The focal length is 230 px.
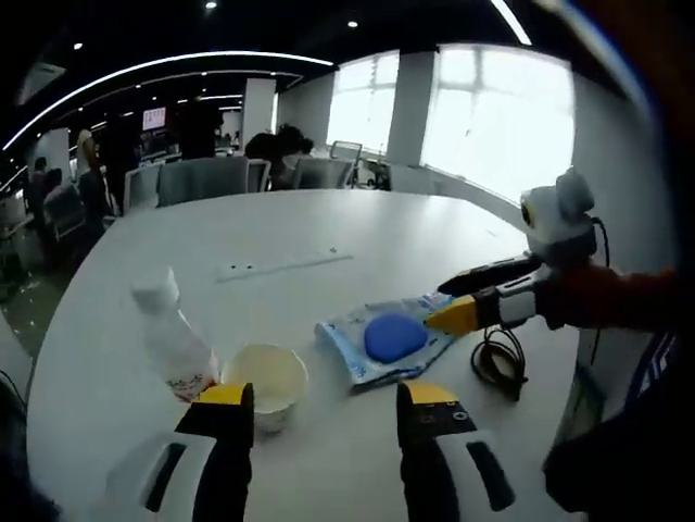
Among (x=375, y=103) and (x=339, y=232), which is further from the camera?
(x=375, y=103)

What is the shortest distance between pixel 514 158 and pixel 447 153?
824 mm

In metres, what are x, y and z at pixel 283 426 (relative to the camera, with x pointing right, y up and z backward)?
(-0.058, -0.158, -0.198)

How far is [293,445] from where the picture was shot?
187mm

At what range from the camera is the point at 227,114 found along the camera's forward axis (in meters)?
3.819

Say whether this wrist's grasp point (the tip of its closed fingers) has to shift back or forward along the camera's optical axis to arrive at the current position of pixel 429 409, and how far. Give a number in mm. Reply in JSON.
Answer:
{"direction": "back", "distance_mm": 49}

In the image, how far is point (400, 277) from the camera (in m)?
0.432

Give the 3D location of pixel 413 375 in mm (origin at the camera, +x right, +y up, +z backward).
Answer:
(92, -127, -262)

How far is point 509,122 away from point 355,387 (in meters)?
2.520

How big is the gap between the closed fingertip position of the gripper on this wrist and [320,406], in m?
0.143

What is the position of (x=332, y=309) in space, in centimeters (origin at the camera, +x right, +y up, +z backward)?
(-1.1, -5.3, -35.3)

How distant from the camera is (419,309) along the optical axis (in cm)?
36.0

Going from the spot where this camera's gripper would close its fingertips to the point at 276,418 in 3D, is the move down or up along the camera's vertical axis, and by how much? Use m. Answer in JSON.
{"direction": "down", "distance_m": 0.075}

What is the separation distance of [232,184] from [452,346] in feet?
3.616

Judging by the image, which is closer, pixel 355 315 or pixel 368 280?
pixel 355 315

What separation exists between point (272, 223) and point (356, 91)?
3.670m

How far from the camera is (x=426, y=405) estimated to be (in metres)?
0.079

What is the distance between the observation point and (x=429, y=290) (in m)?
0.407

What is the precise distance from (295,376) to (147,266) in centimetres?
46.3

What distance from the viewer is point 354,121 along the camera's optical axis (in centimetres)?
317.5

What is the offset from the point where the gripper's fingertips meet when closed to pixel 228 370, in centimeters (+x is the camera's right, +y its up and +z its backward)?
(-9.6, -3.4, -5.1)

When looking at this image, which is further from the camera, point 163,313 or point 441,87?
point 441,87

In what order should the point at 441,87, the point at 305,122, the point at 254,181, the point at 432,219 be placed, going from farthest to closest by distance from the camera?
1. the point at 305,122
2. the point at 441,87
3. the point at 254,181
4. the point at 432,219

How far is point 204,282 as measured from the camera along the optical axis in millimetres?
377

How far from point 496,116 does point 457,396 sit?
2.526 meters

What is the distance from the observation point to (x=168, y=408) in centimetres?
18.6

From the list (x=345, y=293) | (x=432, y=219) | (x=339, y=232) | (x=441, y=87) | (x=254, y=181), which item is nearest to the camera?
(x=345, y=293)
